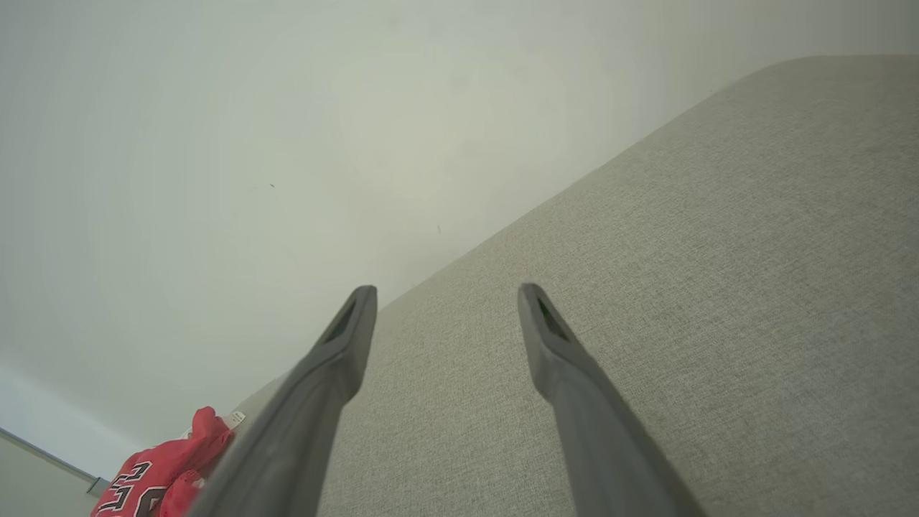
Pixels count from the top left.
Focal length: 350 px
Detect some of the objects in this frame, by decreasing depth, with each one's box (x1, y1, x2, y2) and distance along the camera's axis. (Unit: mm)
1. red jersey: [90, 407, 233, 517]; 421 mm
2. gray fabric sofa: [320, 56, 919, 516]; 198 mm

